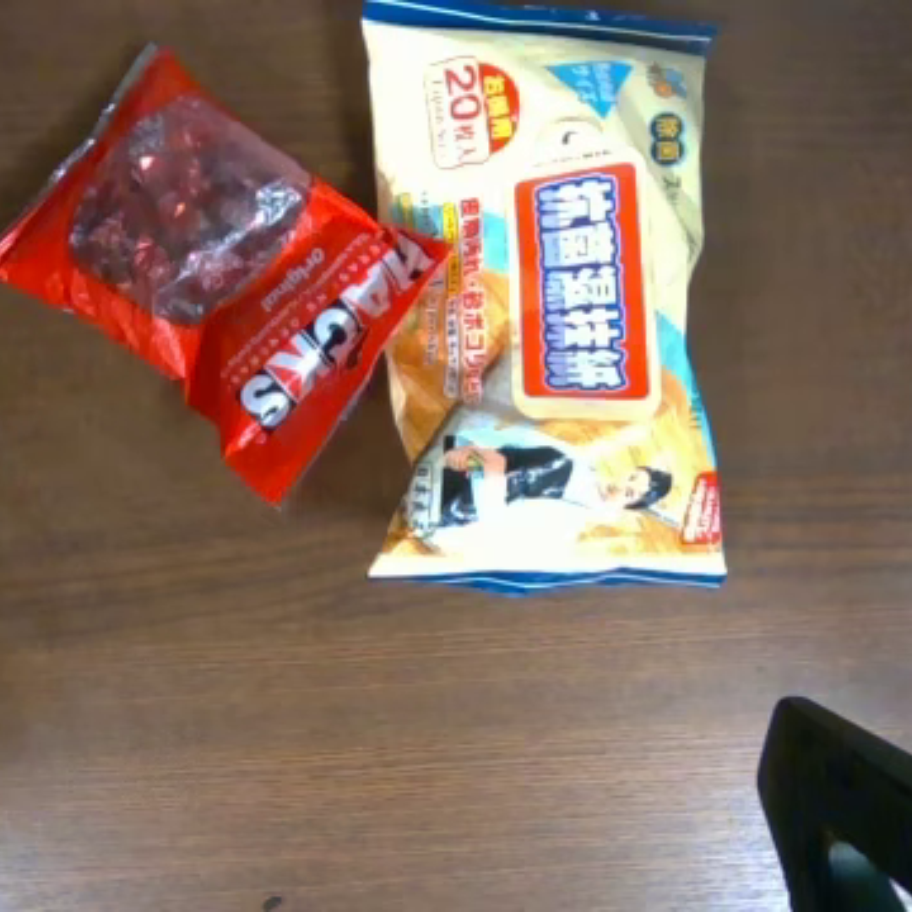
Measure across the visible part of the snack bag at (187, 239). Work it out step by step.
Real size: about 13.8 cm
Opposite edges: (77, 150), (365, 382)
Size in the image = sqrt((365 - 77)^2 + (382 - 150)^2) = 370 px
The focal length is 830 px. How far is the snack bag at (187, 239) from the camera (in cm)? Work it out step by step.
Distance from the camera = focal length * real size / size in the image = 830 * 13.8 / 370 = 31.0 cm
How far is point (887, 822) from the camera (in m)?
0.074
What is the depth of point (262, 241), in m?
0.303
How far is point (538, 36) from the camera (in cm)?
30.4
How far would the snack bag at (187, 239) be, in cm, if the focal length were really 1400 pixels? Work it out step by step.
Distance from the camera = focal length * real size / size in the image = 1400 * 13.8 / 370 = 52.2 cm
